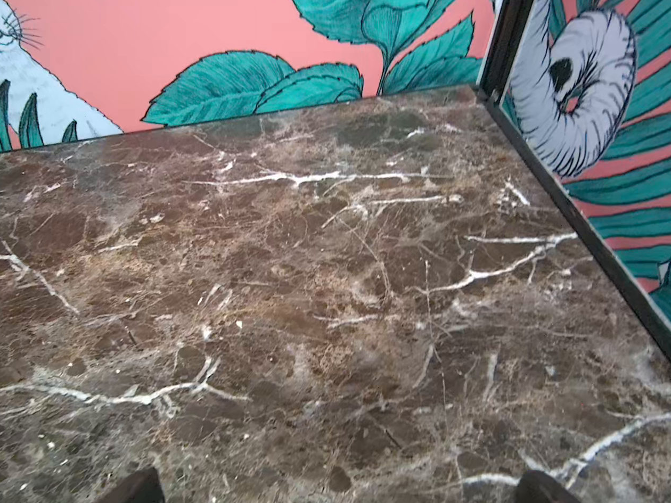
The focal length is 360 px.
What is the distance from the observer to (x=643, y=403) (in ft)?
0.903

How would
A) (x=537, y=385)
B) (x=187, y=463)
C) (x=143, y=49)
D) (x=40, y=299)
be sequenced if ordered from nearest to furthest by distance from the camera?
(x=187, y=463) → (x=537, y=385) → (x=40, y=299) → (x=143, y=49)

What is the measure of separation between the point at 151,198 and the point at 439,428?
1.311 ft

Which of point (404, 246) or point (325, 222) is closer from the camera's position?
point (404, 246)

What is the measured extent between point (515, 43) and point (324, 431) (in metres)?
0.572

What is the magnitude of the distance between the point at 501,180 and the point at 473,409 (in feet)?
0.881

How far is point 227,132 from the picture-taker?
520 millimetres

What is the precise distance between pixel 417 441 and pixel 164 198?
1.238ft

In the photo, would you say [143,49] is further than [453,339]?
Yes

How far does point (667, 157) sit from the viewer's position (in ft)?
1.166

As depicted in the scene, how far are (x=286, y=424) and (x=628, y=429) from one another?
0.870 feet

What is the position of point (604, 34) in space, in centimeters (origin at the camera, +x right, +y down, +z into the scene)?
(29.6, -22.1, 41.6)

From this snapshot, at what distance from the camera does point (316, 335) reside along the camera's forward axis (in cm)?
32.3

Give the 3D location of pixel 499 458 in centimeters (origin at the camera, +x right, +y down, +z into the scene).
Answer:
(12.3, 14.6, 25.6)

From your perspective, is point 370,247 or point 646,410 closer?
point 646,410

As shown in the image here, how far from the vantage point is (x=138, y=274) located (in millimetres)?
374

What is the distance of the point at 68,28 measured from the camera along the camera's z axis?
473mm

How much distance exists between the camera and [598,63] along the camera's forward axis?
1.397ft

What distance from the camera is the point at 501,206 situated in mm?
413

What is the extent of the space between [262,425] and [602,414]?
27.0 cm

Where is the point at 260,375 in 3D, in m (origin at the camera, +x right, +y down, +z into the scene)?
(-0.065, 0.102, 0.302)

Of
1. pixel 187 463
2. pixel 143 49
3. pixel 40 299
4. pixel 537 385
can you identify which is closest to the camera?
pixel 187 463

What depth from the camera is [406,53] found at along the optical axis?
566mm
